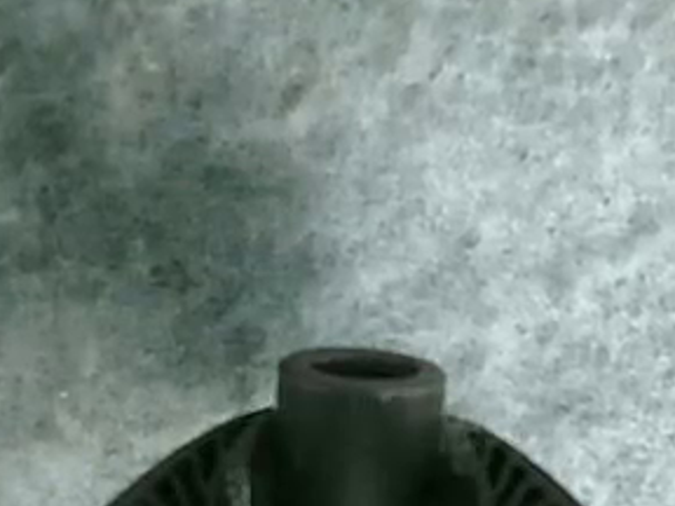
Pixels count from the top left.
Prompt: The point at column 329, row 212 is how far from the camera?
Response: 16.4 cm.

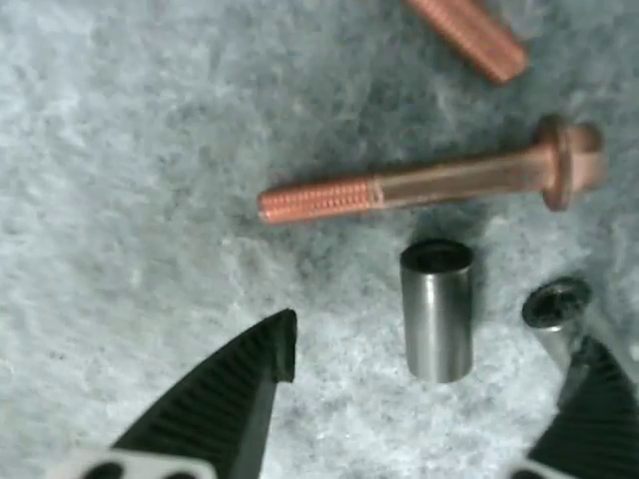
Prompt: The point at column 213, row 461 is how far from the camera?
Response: 7.7 cm.

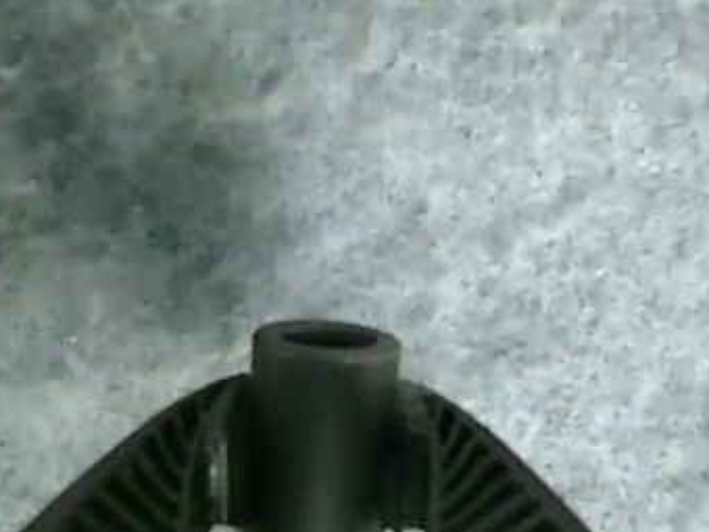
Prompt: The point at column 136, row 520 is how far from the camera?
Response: 9.9 cm.

